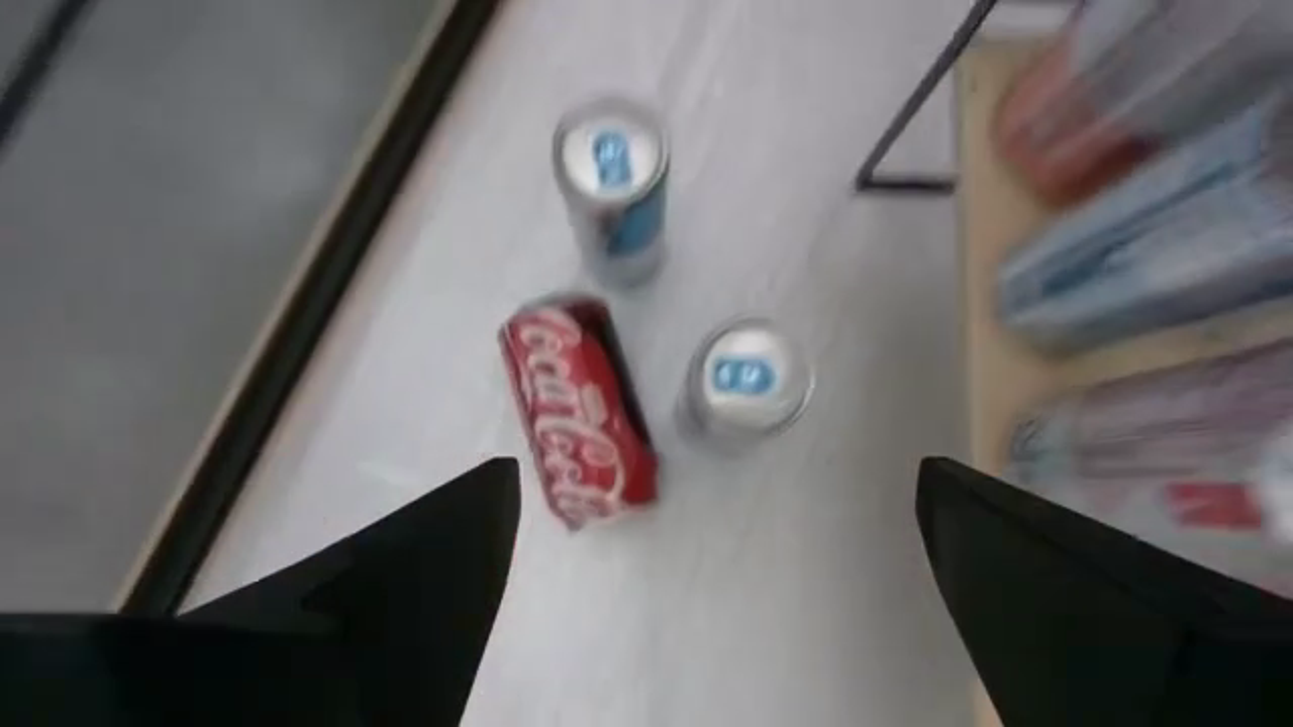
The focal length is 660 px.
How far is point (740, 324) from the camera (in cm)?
27.5
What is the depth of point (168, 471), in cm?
109.1
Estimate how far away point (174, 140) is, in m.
1.169
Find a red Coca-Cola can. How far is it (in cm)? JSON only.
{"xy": [562, 356], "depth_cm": 34.0}
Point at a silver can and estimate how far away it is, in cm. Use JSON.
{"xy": [609, 140], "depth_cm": 28.5}
